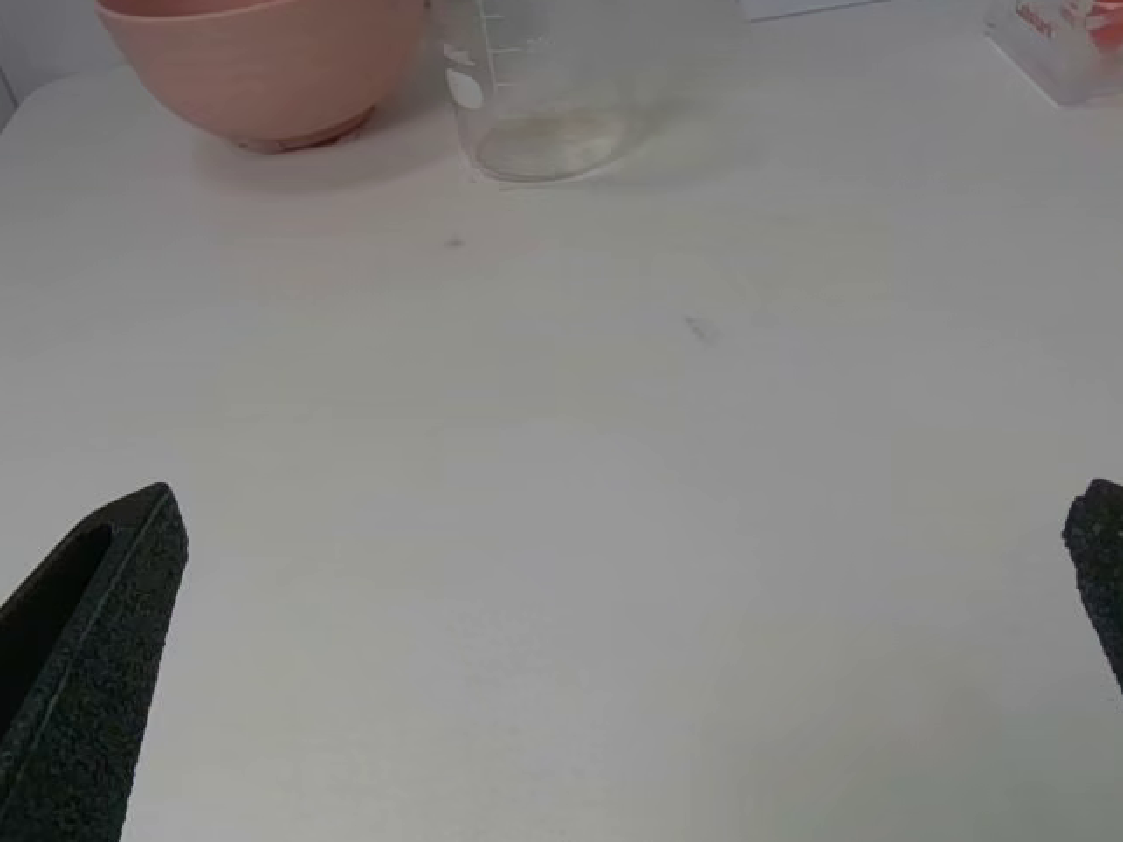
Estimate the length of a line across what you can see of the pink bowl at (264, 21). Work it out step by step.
True size: about 12.8 cm
Edges: (116, 41), (420, 41)
Size in pixels = 420 - 116 = 304 px
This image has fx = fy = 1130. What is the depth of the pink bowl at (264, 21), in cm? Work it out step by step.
Distance from the camera = focal length * true size / size in pixels = 1130 * 12.8 / 304 = 47.6 cm
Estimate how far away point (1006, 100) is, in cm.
43.6
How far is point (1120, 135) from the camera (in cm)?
40.9
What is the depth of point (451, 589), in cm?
30.3
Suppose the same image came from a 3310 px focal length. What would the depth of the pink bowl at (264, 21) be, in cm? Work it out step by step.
Distance from the camera = focal length * true size / size in pixels = 3310 * 12.8 / 304 = 139.4 cm
